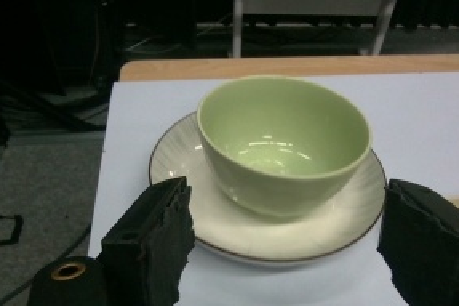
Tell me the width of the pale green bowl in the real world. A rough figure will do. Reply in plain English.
It's about 110 millimetres across.
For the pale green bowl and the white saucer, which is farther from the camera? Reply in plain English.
the pale green bowl
